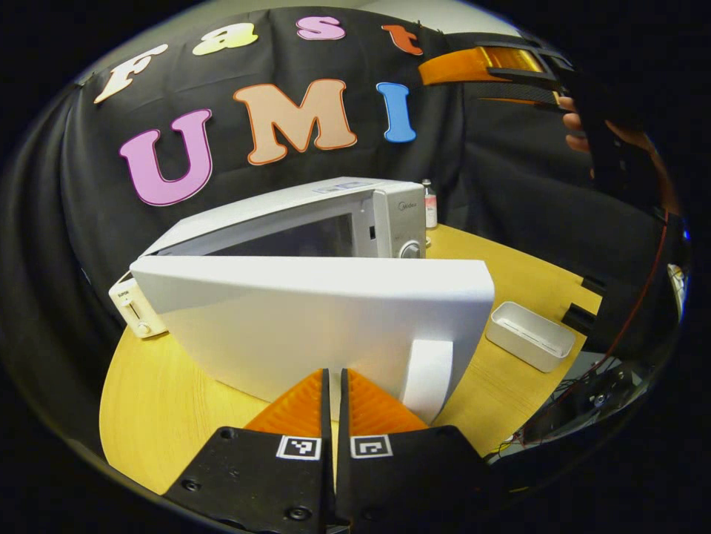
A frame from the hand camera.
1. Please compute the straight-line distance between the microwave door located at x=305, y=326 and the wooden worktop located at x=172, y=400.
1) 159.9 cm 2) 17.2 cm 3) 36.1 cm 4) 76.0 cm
3
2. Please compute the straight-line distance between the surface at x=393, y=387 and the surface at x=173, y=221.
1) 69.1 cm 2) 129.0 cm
1
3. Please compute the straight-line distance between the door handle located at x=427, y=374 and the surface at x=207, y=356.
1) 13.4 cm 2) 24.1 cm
2
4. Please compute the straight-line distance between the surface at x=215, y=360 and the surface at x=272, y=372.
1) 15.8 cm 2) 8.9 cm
2
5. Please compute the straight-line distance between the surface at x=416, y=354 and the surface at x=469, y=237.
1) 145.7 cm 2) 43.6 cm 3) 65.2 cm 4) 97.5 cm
3
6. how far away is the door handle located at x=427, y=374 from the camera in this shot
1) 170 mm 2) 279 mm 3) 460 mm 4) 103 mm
4
